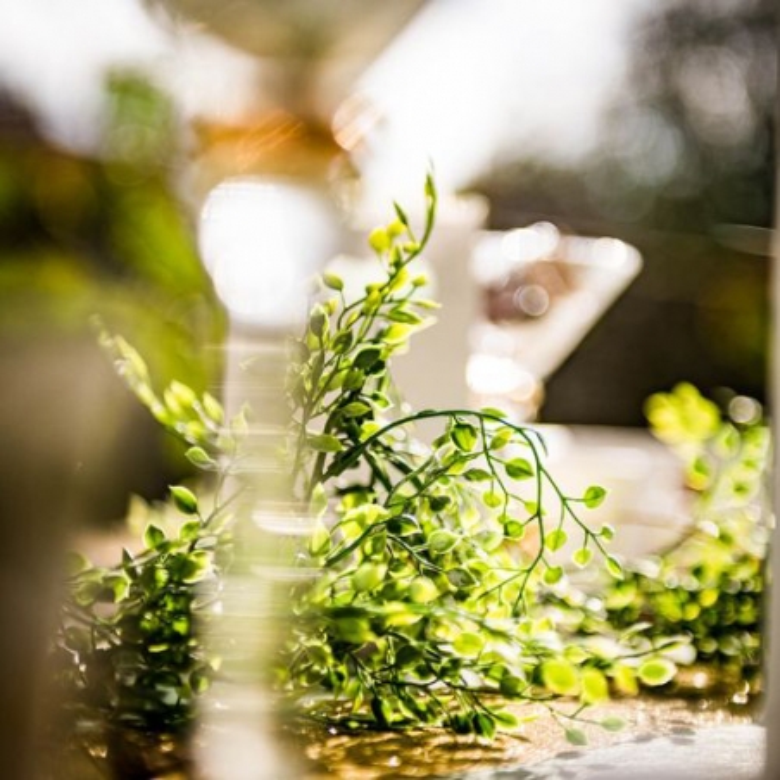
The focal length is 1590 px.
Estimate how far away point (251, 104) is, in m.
0.80
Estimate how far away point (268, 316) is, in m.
0.80
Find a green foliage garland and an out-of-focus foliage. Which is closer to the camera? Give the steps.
Green foliage garland: pixel (371, 547), depth ≈ 85.6 cm
Out-of-focus foliage: pixel (715, 542), depth ≈ 108.8 cm
Comparison: 85.6 < 108.8
Closer: green foliage garland
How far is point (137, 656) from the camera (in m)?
0.84
